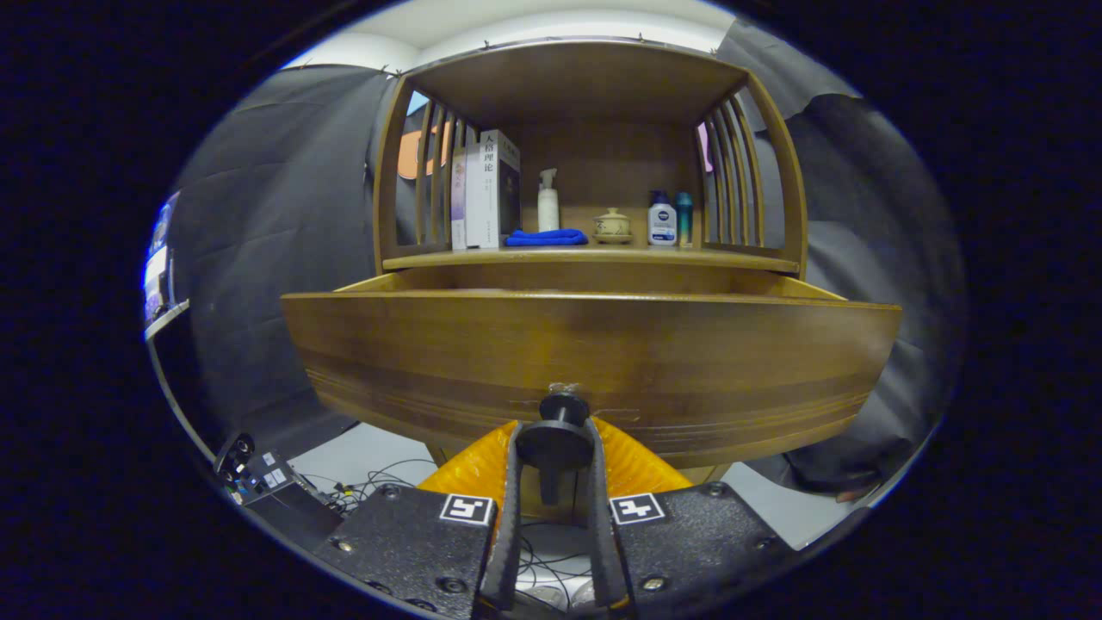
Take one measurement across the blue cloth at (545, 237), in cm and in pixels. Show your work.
True span ≈ 14.7 cm
Endpoints: (505, 239), (586, 236)
Apparent span = sqrt((586 - 505)^2 + (239 - 236)^2) = 81 px
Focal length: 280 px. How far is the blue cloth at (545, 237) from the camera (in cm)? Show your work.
Depth = focal length * true span / apparent span = 280 * 14.7 / 81 = 50.8 cm
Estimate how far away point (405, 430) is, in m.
0.167
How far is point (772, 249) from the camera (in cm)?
29.1
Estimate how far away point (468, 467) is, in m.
0.089
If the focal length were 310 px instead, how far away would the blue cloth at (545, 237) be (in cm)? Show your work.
Depth = focal length * true span / apparent span = 310 * 14.7 / 81 = 56.3 cm
